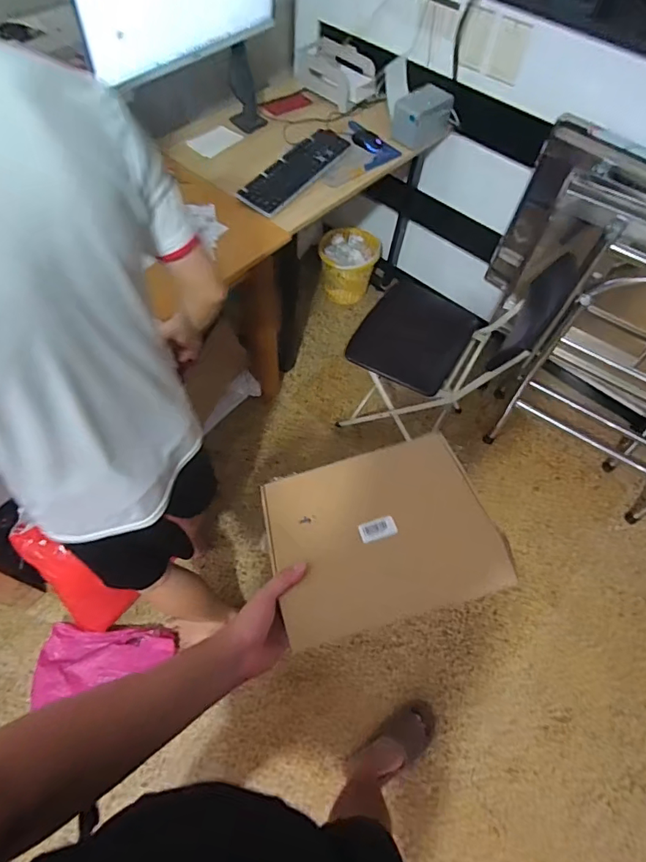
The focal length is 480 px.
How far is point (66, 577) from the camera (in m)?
1.29
